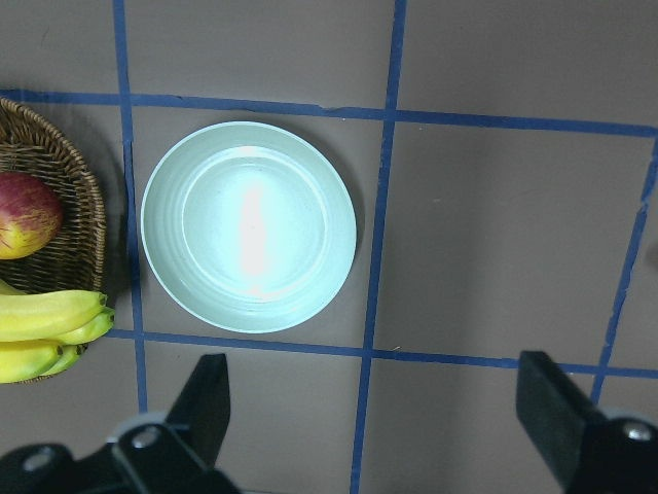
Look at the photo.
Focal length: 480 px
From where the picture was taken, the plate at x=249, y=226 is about eighteen inches away.
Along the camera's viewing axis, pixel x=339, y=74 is sixteen inches out.
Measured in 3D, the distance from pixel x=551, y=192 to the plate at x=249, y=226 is eleven inches.
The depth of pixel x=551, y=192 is seventeen inches.
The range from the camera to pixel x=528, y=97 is sixteen inches.
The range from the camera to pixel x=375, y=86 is sixteen inches.
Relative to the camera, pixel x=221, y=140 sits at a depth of seventeen inches.
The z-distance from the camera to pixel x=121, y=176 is eighteen inches.
